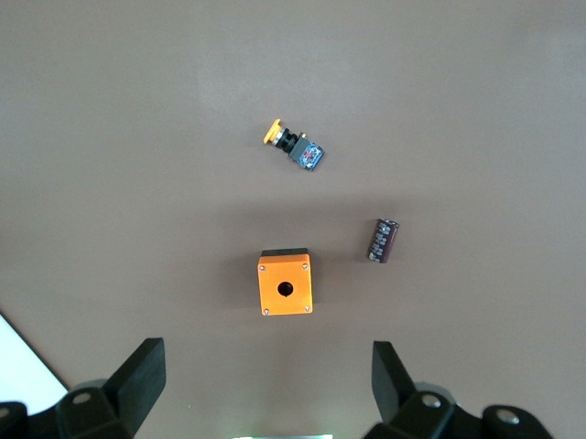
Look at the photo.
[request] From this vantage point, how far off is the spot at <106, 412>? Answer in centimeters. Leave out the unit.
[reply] 10.4
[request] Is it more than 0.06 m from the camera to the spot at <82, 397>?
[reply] Yes
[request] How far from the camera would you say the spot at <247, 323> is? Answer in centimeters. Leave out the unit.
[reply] 57.6
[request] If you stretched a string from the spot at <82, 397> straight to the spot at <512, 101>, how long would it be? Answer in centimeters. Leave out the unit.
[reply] 58.2
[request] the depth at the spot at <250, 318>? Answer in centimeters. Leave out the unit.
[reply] 57.4
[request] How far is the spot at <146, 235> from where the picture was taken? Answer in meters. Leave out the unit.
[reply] 0.539
